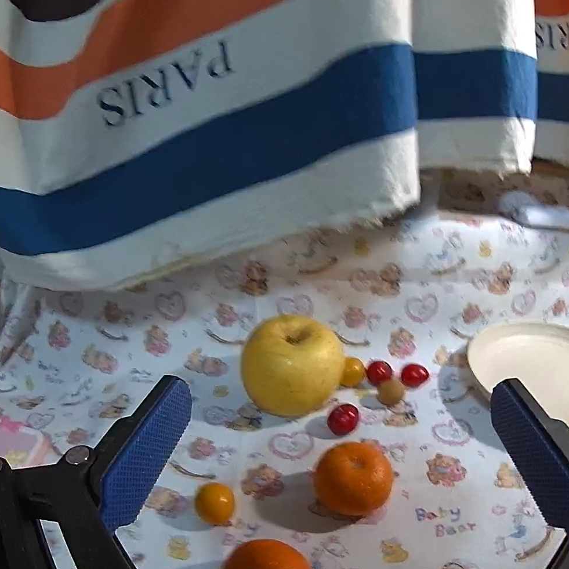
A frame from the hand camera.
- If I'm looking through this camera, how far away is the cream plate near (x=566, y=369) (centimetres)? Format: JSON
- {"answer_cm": 32.3}
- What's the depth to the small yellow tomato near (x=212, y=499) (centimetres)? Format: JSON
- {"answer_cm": 17.5}
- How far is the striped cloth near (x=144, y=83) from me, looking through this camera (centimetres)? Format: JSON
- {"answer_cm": 23.3}
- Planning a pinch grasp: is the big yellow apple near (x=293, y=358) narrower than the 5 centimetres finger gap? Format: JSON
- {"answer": false}
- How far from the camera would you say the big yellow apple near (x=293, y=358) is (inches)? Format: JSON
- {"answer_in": 10.2}
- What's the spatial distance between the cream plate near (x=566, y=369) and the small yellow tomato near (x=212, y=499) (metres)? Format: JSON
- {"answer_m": 0.360}
